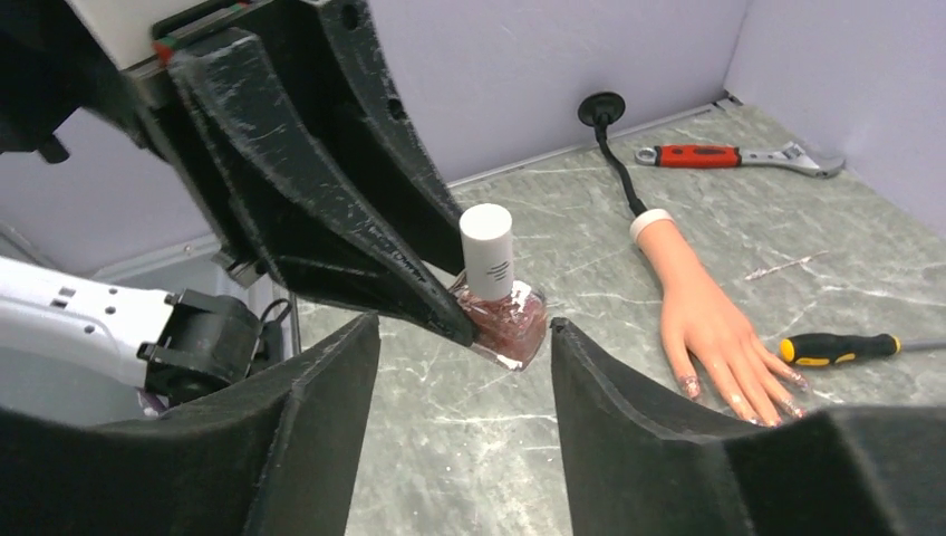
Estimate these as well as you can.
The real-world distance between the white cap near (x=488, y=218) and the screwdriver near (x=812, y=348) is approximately 42 centimetres.
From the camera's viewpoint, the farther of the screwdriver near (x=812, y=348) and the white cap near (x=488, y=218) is the screwdriver.
